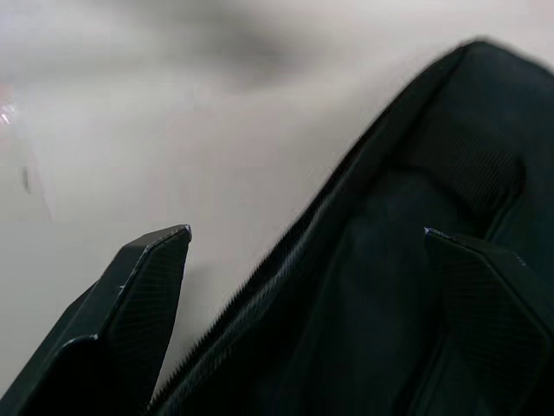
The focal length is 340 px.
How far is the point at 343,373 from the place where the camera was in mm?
98

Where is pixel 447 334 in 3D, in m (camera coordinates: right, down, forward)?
(0.052, 0.039, 0.102)

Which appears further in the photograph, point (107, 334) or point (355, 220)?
point (355, 220)

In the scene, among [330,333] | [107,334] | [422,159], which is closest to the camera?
[107,334]

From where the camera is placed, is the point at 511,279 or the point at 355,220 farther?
the point at 355,220

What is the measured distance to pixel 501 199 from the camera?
12.9 cm

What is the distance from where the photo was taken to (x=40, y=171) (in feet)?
0.422

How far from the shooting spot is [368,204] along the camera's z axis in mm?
129

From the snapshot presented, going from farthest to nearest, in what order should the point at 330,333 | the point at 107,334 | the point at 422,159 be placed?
the point at 422,159
the point at 330,333
the point at 107,334

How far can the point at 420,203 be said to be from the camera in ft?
0.422

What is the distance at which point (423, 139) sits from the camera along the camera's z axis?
0.461 feet

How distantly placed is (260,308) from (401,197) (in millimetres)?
71

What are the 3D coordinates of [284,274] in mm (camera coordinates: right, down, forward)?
(2, 20, 100)

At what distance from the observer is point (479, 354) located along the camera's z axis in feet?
0.236

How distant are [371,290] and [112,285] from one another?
0.080 metres

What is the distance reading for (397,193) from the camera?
0.431 feet

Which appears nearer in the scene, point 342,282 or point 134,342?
point 134,342

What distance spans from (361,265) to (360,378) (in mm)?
34

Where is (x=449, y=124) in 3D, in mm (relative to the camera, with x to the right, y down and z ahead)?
(74, -35, 142)

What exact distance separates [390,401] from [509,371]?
4.4 centimetres

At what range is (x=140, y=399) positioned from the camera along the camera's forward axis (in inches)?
2.65

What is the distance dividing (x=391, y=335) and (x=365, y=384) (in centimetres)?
1.7
